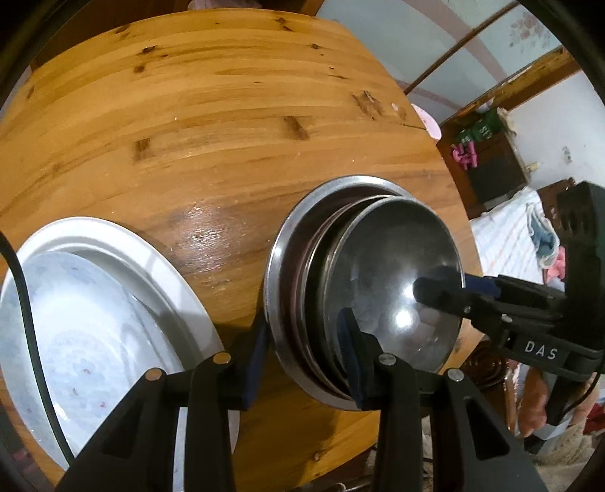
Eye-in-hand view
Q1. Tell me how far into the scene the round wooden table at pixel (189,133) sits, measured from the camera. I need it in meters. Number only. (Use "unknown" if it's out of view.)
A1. 0.158

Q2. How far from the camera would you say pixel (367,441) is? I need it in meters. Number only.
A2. 0.165

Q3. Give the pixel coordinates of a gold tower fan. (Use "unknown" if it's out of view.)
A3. unknown

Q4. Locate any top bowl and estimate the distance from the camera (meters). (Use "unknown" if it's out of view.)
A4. (397,265), 0.140 m

